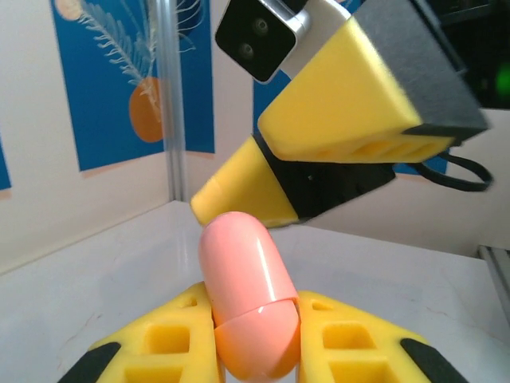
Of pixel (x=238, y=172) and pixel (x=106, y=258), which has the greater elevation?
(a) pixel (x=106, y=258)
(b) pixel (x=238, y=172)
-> b
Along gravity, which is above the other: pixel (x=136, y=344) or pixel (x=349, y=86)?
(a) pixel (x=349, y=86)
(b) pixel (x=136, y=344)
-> a
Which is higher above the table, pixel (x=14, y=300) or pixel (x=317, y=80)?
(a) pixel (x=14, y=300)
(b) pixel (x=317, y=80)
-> b
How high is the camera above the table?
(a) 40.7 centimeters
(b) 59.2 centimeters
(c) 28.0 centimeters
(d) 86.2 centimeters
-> c
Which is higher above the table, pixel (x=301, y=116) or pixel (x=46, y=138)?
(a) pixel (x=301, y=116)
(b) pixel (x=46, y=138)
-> a
